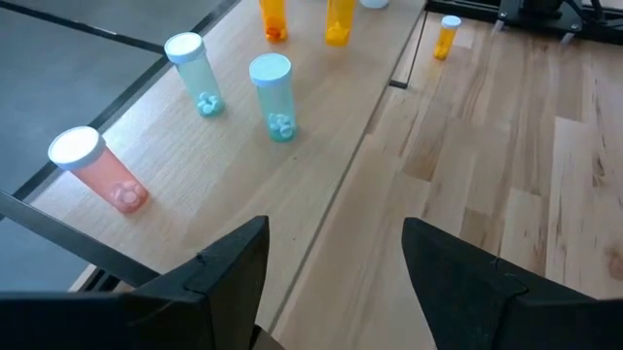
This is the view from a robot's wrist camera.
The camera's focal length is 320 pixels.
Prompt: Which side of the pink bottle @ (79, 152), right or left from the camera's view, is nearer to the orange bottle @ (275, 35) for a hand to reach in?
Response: right

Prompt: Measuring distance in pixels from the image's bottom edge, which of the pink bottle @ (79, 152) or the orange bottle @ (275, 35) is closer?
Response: the pink bottle

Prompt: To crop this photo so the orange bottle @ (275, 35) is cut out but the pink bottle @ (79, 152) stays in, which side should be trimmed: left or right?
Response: right

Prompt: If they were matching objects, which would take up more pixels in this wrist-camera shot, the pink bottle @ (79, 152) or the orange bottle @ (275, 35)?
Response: the pink bottle

